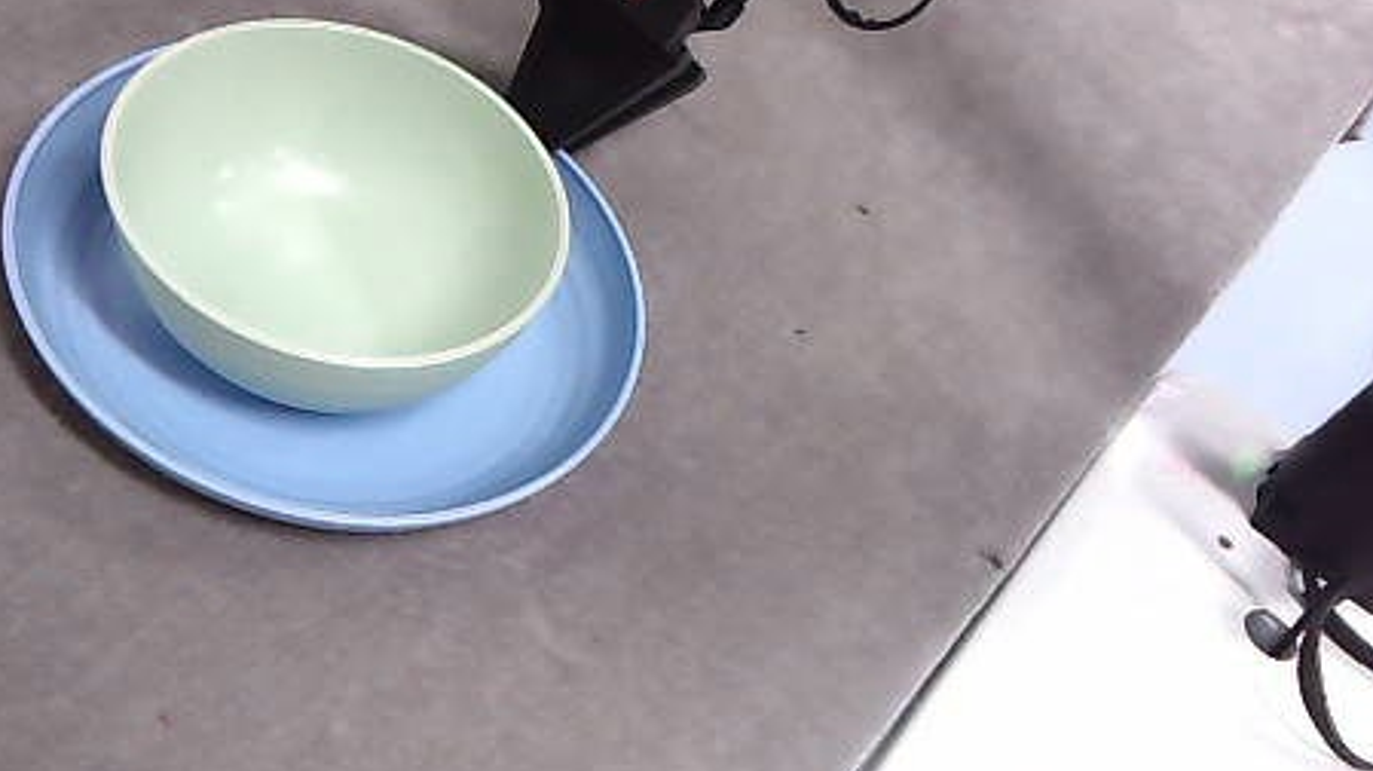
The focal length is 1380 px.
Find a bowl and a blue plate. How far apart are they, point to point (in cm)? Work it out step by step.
Bowl: pixel (337, 212), depth ≈ 47.1 cm
Blue plate: pixel (481, 445), depth ≈ 42.9 cm
Difference across the image ≈ 9.5 cm
Depth difference = 47.1 − 42.9 = 4.2 cm
Distance = √(difference across the image² + depth difference²) = √(9.5² + 4.2²) = 10.4 cm
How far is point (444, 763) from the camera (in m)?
0.379
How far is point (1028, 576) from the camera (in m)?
0.473
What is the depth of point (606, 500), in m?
0.444
